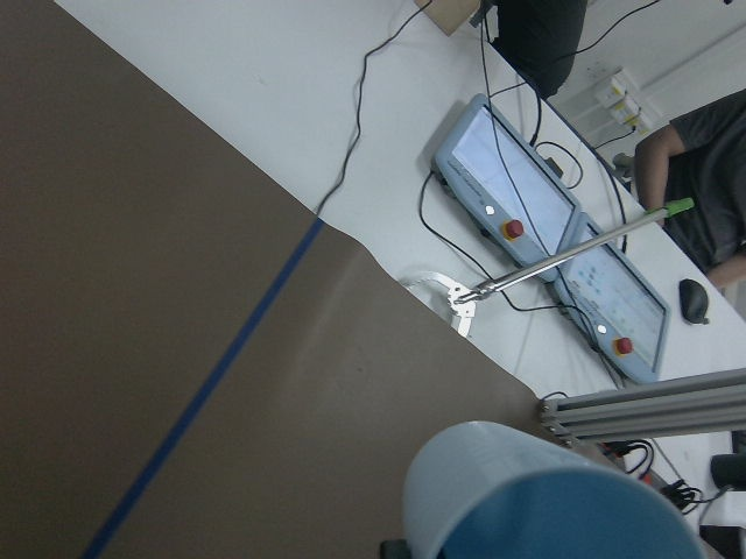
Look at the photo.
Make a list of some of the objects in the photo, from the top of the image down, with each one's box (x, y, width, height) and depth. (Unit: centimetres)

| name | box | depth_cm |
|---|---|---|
| tablet with red button | [434, 95, 146, 172] | 94.9 |
| metal rod | [456, 207, 213, 96] | 85.7 |
| tablet with red button | [551, 214, 118, 169] | 107.8 |
| black computer mouse | [678, 278, 31, 46] | 130.8 |
| metal rod | [542, 368, 204, 72] | 52.1 |

